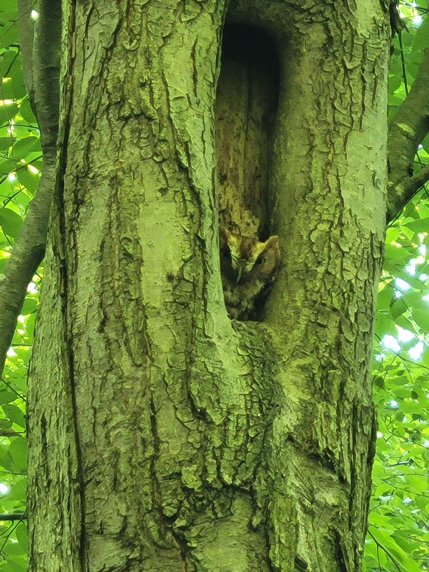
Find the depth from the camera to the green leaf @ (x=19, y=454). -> 1.557 m.
